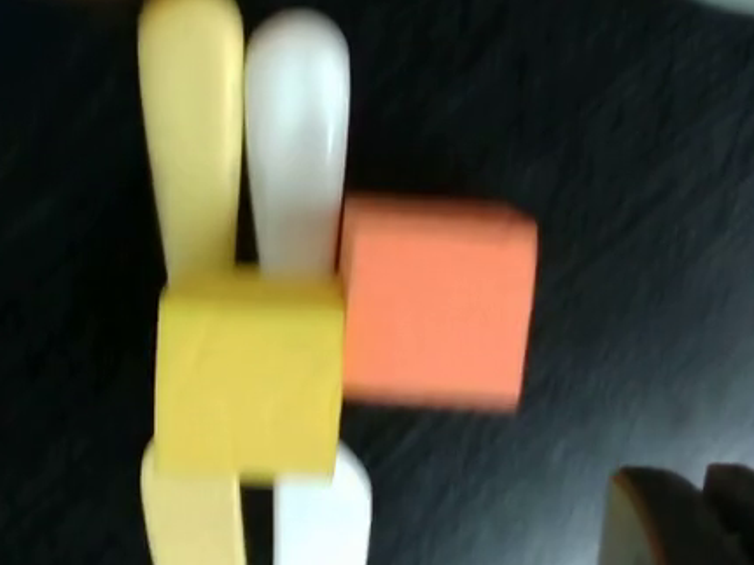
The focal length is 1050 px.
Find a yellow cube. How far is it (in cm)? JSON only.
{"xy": [251, 343], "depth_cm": 20.7}
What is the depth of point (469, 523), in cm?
25.1
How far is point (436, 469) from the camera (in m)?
0.25
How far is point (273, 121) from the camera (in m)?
0.23
